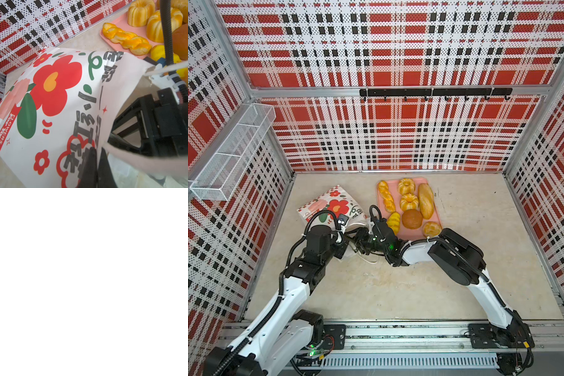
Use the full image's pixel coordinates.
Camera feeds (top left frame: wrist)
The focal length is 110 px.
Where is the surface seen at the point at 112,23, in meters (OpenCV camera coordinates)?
(0.074, -0.254, 0.405)

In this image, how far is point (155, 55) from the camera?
255 millimetres

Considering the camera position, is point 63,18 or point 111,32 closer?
point 111,32

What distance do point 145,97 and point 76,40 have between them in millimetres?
410

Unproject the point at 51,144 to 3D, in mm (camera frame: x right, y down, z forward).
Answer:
(-53, 59, 133)

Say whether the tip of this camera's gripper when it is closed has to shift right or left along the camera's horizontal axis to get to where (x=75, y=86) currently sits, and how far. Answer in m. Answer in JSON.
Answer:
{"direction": "left", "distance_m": 0.028}

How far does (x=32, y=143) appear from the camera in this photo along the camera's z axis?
144 mm

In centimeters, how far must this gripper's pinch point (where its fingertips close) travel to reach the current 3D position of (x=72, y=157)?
3.7

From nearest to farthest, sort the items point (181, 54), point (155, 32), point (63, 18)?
point (181, 54) → point (155, 32) → point (63, 18)

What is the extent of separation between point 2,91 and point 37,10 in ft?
1.241

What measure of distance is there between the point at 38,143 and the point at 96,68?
0.121 meters

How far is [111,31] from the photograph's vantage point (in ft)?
1.142

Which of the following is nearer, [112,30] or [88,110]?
[88,110]

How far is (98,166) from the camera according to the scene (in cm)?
7.2

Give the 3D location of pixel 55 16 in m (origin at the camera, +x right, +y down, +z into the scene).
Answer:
(-0.155, -0.298, 0.435)

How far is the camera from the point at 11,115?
0.175m

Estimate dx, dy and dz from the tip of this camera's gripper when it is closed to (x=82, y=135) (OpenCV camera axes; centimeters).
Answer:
(-1.5, -0.6, 2.7)

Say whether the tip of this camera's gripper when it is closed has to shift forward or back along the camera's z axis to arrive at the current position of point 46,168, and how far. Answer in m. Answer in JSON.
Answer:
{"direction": "forward", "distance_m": 0.031}

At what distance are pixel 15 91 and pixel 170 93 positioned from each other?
0.237 meters

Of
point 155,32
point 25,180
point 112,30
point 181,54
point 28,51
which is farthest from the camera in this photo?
point 28,51

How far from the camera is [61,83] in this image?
162mm

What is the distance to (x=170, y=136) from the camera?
87 millimetres

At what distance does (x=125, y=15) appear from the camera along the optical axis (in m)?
0.405

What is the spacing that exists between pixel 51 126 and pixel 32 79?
0.098 meters

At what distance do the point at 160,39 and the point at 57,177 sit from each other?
37.3 cm

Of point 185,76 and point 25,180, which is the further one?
point 185,76

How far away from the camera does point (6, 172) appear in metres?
0.277
